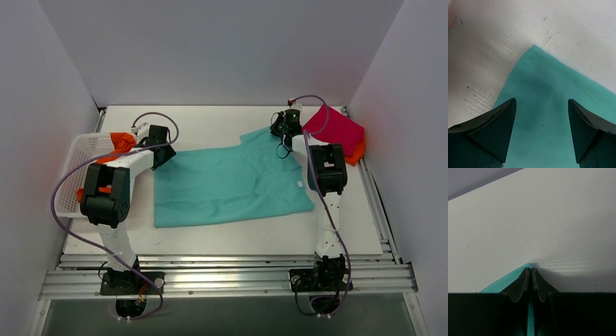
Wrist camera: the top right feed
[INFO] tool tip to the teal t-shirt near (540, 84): 31 millimetres
